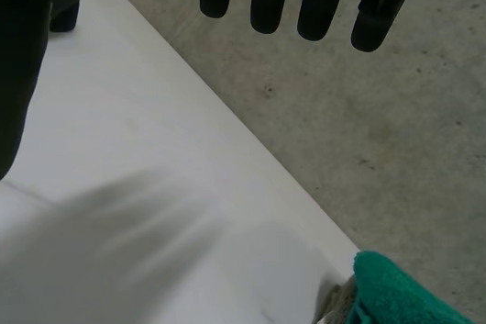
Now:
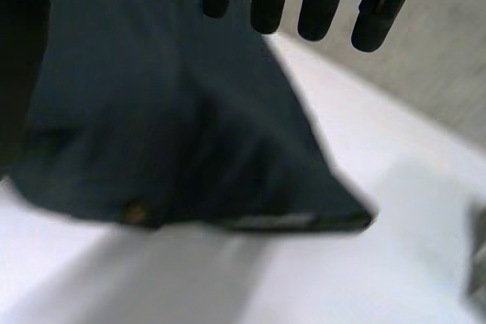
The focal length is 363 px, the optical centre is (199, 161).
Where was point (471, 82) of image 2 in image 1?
[351, 173]
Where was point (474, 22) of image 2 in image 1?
[362, 120]
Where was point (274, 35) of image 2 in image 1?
[194, 78]
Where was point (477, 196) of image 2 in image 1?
[333, 275]
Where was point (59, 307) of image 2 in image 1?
out of view
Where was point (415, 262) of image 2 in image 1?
[254, 317]
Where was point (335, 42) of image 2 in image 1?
[247, 103]
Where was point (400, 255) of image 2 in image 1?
[240, 306]
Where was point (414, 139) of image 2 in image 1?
[292, 208]
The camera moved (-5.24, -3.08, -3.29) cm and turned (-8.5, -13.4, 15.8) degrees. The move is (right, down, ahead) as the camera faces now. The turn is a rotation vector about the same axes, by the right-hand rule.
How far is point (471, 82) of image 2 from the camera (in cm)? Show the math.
In image 1: (351, 173)
Lens distortion: small
Corrected for the turn = (351, 173) rotated by (8.5, 13.4, -15.8) degrees = (455, 56)
Shift in y = 56 − 82 = -26 px
Pixels from centre = 56 − 161 = -105 px
Depth = (focal length × move down − pixels from centre × move ahead) / shift = (363 × (-3.08) − (-105) × (-3.29)) / (-26) = (-1118.04 − 345.45) / (-26) = -1463.49 / (-26) = 56.3 cm
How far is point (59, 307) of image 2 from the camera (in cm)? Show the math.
In image 1: out of view, so can't triangulate
Depth ≈ 18.6 cm
